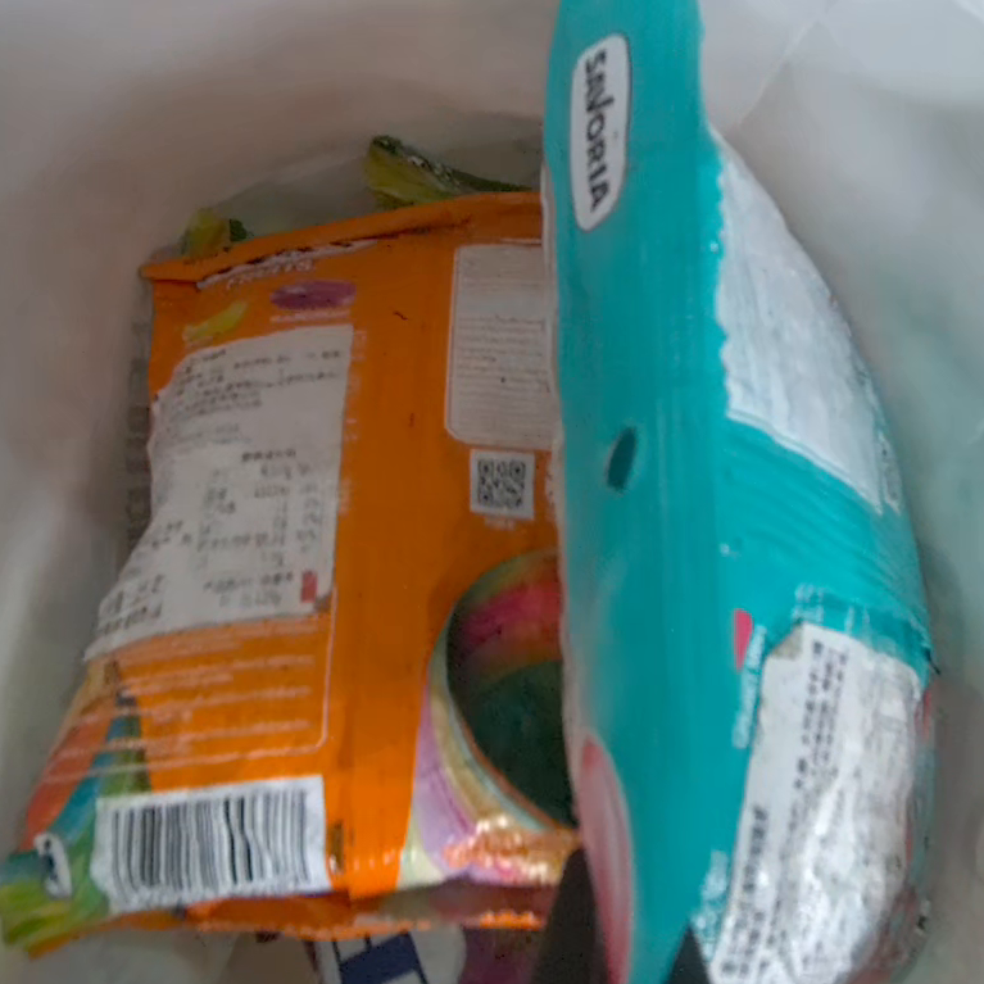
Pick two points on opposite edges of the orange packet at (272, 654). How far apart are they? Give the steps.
Actual size: about 12.5 cm
Edges: (254, 240), (285, 930)
Size in pixels = sqrt((285 - 254)^2 + (930 - 240)^2) = 691 px
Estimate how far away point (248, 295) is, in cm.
17.8
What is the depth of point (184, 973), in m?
0.17
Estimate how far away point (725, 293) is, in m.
0.09
